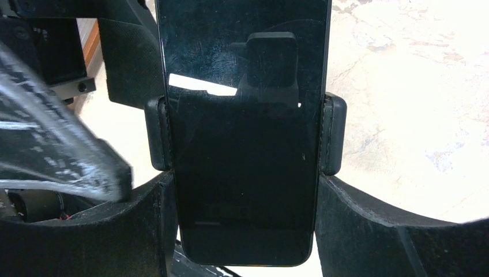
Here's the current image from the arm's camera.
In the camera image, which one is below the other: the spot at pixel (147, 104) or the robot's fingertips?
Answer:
the robot's fingertips
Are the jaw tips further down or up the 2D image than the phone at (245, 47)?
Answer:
down
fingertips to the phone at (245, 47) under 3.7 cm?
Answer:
no
